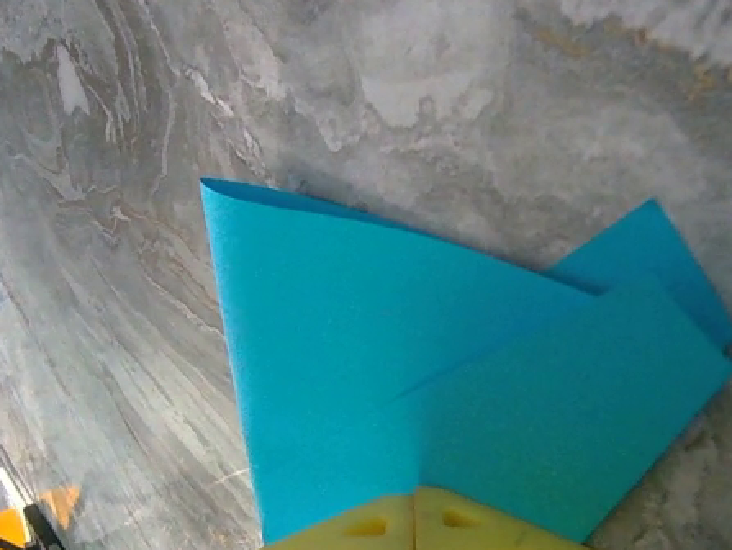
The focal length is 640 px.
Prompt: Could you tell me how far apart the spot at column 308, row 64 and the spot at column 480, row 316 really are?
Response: Around 4.3 cm.

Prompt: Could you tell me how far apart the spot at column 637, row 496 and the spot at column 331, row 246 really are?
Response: Around 4.9 cm.

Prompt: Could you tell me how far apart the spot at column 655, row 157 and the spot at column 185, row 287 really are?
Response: Around 11.4 cm.

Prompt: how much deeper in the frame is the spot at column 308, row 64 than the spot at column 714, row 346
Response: Around 3.6 cm.

